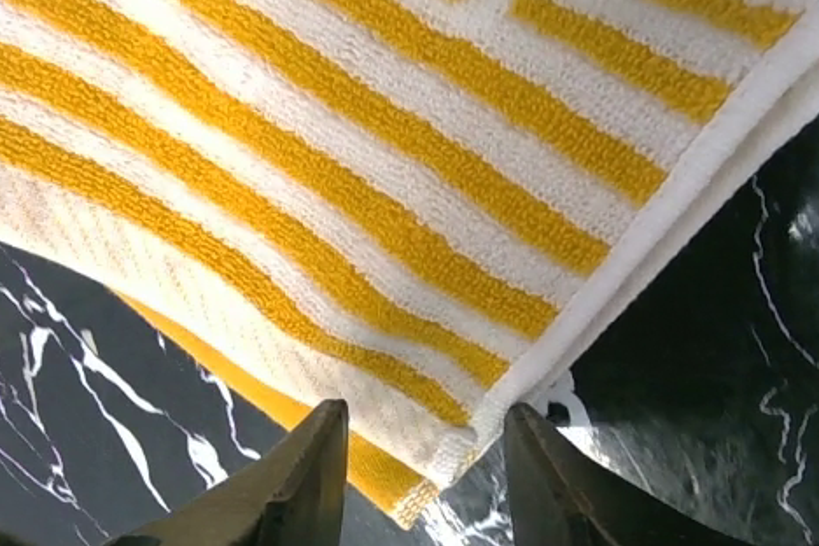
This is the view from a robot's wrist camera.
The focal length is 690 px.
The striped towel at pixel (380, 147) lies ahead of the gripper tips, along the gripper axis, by 2.8 centimetres.
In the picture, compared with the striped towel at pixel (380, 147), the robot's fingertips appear lower.
